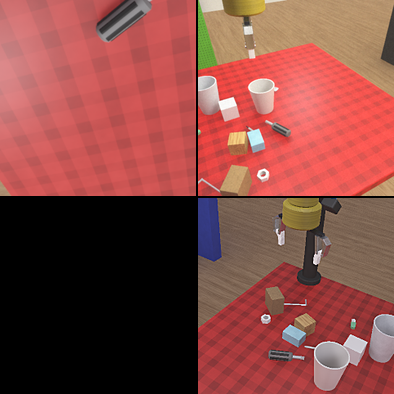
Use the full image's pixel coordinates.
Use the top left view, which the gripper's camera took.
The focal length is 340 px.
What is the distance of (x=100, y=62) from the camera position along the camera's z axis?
42.3 centimetres

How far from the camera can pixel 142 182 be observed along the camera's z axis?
1.880 ft

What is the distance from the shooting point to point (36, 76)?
0.432 m

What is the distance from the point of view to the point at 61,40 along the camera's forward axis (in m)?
0.402

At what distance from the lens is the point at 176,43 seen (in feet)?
1.349

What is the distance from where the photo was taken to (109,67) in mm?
428

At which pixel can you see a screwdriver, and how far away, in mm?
(130, 12), 359 mm
